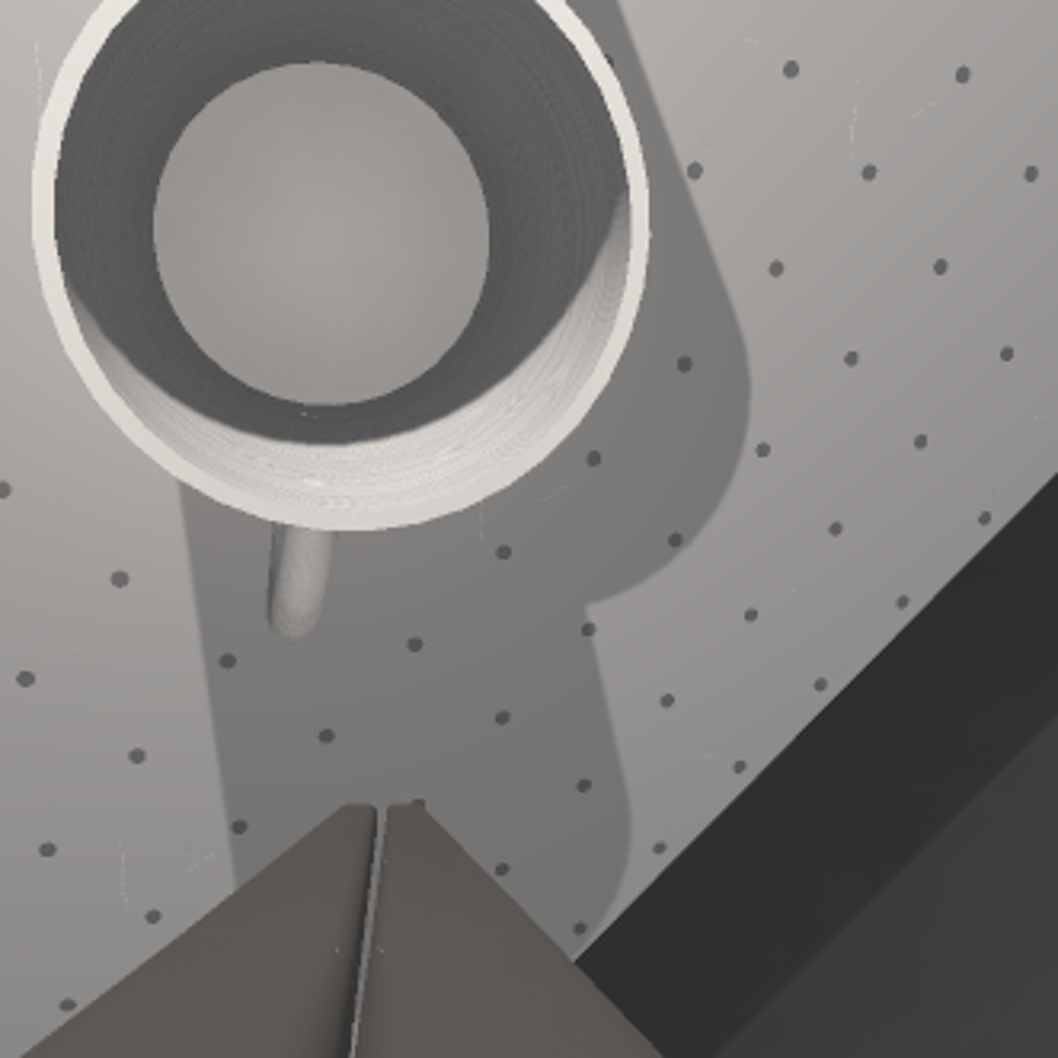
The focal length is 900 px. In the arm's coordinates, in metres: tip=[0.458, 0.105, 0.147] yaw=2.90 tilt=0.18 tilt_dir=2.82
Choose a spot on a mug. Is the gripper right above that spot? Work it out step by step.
Mug: pixel (340, 222)
Going straight down, the gripper lands at: (330, 523)
Error right in the picture ~ 0.005 m
Error up in the picture ~ 0.083 m
Picture right, in the arm's axes = (cos(yaw), sin(yaw)) = (cos(2.90), sin(2.90)) = (-0.971, 0.239)
Picture up, in the arm's axes = (-sin(yaw), cos(yaw)) = (-0.239, -0.971)
Move = error right * picture right + error up * picture up = 0.005 * (-0.971, 0.239) + 0.083 * (-0.239, -0.971) = (-0.025, -0.079) m
Goal = tip + move = (0.458, 0.105) + (-0.025, -0.079) = (0.433, 0.026) m
Length of the move = sqrt((-0.025)**2 + (-0.079)**2) = 0.083 m
Lined up (within 0.02 m)? 0.083 >= 0.02, so no
